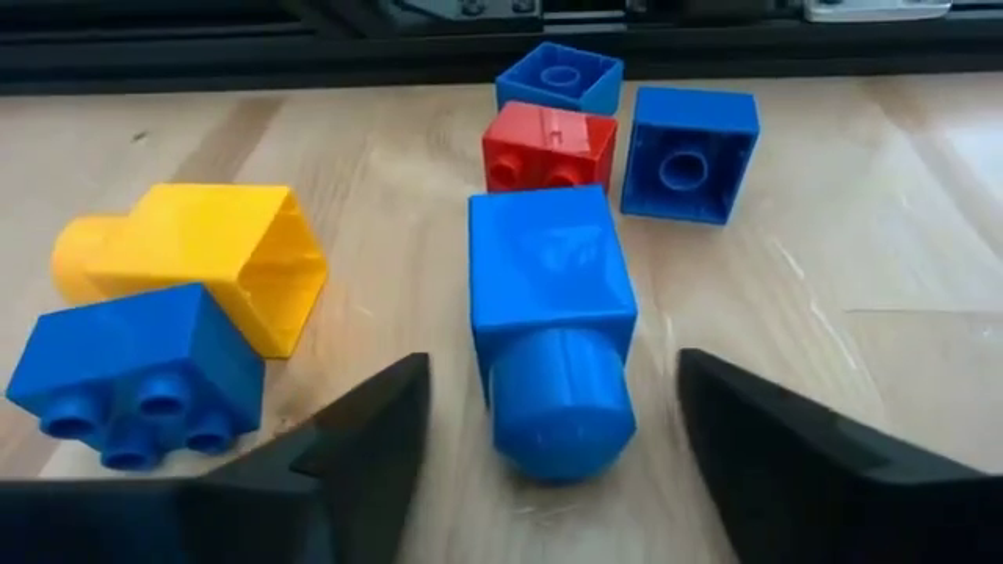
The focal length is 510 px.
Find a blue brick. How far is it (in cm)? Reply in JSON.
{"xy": [133, 376], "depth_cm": 9.1}
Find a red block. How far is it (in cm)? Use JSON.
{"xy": [549, 144], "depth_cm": 12.7}
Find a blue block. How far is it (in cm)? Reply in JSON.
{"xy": [549, 320], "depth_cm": 9.1}
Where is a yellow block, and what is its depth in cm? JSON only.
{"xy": [206, 259], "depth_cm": 10.8}
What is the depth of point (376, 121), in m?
0.200
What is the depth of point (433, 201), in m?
0.165
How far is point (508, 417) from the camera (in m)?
0.087
